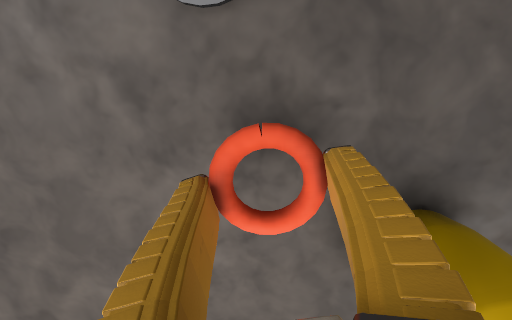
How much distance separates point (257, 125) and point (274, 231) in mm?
71

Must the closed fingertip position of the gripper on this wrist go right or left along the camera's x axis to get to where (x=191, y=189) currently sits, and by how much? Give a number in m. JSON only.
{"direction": "left", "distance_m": 0.046}

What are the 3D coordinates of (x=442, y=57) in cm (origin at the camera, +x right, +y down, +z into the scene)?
(14.4, -7.9, 19.4)

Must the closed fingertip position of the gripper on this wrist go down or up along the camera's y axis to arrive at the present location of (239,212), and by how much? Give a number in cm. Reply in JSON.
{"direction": "down", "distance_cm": 1.9}

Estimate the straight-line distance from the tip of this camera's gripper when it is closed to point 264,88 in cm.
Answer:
8.4

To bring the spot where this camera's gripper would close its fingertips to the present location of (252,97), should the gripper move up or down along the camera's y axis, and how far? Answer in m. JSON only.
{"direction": "up", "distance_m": 0.067}

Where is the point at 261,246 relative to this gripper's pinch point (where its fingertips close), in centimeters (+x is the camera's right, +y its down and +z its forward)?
(-0.3, 7.4, 9.2)

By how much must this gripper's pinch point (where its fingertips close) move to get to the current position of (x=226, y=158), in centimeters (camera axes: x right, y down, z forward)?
(-2.6, -1.6, -1.7)

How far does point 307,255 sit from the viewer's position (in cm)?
26.1

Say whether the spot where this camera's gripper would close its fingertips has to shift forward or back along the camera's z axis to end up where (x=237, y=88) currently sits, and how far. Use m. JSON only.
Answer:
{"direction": "forward", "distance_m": 0.040}

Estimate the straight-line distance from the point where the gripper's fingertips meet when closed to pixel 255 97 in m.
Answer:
0.080

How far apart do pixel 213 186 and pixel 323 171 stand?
0.069m

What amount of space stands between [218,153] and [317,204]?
0.070m

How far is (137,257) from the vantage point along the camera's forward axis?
0.311 feet

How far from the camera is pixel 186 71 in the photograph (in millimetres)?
205

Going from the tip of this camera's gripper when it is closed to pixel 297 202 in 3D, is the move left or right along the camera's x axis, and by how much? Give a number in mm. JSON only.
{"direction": "right", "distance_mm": 19}

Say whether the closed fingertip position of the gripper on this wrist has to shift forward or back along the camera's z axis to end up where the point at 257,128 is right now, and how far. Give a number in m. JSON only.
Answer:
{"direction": "back", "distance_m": 0.020}

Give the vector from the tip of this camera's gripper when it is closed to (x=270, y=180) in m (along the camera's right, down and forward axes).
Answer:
(0.005, 0.004, 0.067)

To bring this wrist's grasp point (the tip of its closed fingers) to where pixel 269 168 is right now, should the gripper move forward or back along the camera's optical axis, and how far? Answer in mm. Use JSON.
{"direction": "forward", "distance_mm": 63}

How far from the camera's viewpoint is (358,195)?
101 millimetres
